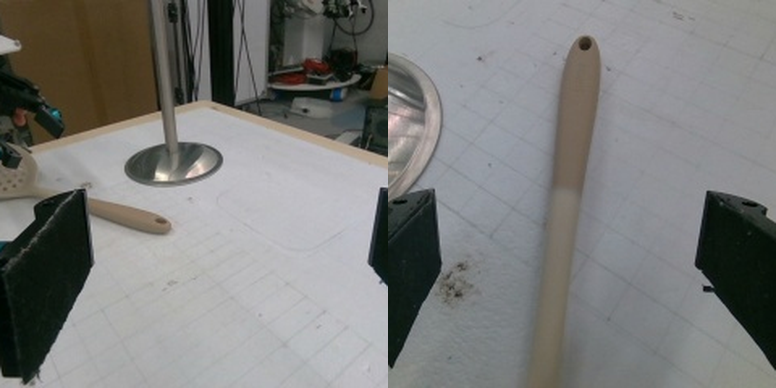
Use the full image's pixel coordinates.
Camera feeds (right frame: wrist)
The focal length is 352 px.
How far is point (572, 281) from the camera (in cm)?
17.2
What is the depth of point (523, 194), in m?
0.196
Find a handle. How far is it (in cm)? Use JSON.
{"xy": [566, 186], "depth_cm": 19.4}
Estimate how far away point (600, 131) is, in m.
0.211
